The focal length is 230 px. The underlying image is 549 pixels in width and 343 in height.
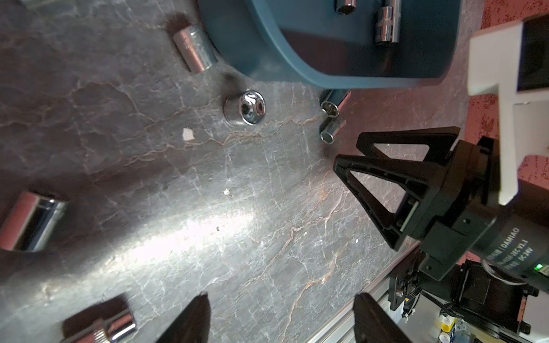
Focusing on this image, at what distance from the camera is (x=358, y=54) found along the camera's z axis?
8.83 inches

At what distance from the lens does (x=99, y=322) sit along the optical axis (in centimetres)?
11.5

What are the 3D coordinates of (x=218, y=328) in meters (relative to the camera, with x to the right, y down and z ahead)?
(-0.042, 0.110, 0.169)

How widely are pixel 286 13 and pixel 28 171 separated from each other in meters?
0.168

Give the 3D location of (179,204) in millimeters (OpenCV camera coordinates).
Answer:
(-57, 19, 140)

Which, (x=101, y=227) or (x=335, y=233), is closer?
(x=101, y=227)

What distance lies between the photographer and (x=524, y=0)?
471mm

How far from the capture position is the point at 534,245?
0.128 m

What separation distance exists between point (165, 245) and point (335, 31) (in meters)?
0.206

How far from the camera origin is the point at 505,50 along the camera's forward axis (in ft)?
0.363

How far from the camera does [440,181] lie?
13.7cm

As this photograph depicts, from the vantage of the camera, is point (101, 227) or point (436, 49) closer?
point (101, 227)

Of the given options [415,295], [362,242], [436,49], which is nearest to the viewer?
[436,49]

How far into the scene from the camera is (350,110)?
23.6cm

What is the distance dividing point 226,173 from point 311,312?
0.592 ft

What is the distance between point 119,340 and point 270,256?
0.108 metres

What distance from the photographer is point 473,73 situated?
0.121m

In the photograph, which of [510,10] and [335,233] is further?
[510,10]

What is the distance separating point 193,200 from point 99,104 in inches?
2.59

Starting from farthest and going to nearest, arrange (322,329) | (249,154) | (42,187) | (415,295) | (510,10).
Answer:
1. (510,10)
2. (415,295)
3. (322,329)
4. (249,154)
5. (42,187)

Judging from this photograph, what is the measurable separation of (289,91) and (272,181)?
0.225 feet

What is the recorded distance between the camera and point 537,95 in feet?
0.355

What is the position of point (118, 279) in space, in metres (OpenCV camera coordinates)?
(-0.085, 0.055, 0.125)
